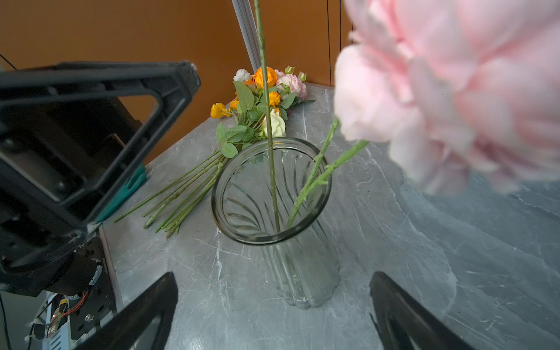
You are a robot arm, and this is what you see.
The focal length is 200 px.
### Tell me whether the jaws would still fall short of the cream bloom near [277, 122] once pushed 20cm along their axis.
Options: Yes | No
Yes

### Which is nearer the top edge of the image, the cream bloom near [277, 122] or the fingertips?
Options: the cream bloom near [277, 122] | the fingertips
the cream bloom near [277, 122]

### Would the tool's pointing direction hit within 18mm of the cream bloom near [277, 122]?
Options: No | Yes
No

